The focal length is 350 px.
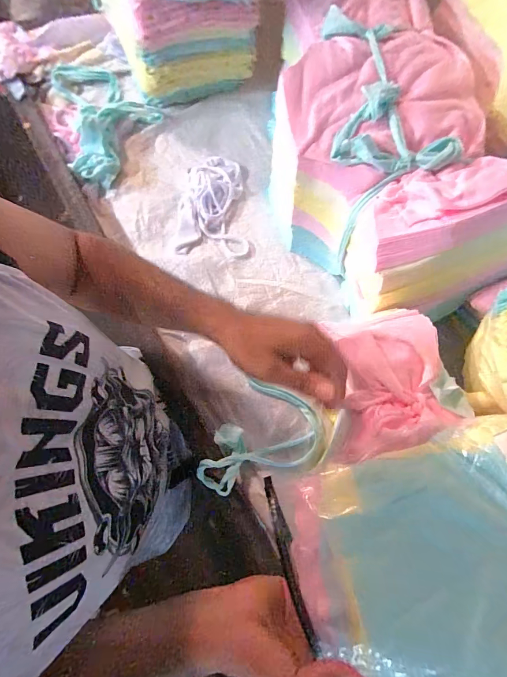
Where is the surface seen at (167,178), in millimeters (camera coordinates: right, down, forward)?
(-159, -291, 648)

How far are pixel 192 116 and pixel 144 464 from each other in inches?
25.32

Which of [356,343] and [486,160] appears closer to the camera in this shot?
[356,343]

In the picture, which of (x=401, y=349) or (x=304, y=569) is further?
(x=401, y=349)

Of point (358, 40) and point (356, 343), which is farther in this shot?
point (358, 40)

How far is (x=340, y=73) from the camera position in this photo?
0.521 meters

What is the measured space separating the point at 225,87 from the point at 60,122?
1.082 feet

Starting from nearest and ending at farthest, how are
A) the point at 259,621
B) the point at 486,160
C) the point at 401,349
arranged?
the point at 259,621 → the point at 401,349 → the point at 486,160

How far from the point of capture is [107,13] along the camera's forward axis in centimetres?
70.6

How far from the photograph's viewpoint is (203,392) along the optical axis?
1.829 feet

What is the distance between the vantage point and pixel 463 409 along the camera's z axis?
38.5cm

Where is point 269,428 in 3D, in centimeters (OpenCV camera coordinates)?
(2.2, 13.7, 53.4)

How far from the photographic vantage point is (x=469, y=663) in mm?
302

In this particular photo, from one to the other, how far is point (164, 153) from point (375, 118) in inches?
14.78

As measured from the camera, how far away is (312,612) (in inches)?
12.76

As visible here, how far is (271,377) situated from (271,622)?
0.228 m

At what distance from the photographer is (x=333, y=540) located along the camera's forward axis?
1.093 ft

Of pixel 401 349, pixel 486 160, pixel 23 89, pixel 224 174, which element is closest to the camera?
pixel 401 349

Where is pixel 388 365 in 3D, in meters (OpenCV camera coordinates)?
(0.146, 0.030, 0.397)

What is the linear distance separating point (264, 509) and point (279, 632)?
176 mm

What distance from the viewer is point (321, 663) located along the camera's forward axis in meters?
0.295

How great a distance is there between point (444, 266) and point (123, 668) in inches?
21.11

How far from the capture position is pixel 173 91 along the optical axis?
0.658 m
